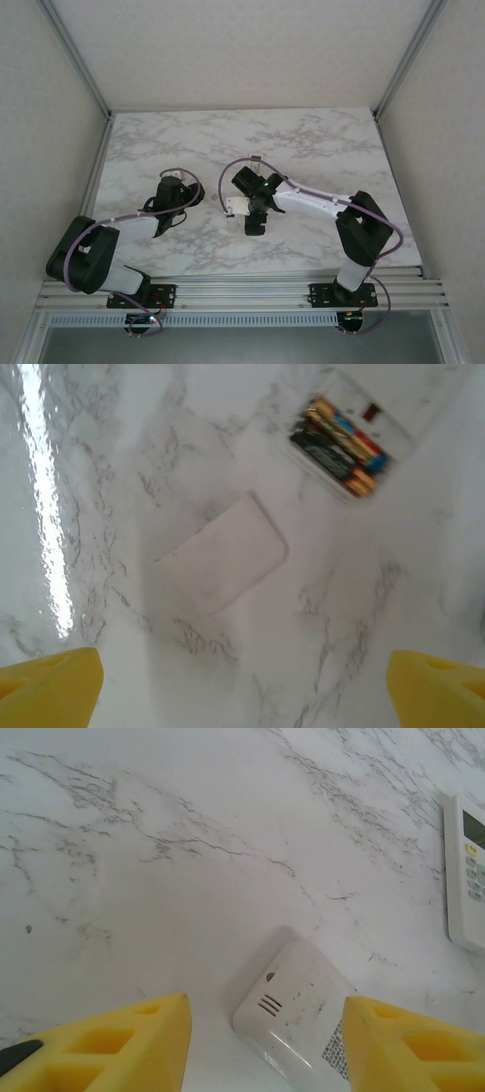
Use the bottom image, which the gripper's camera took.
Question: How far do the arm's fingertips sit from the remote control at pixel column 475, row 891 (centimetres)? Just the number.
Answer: 22

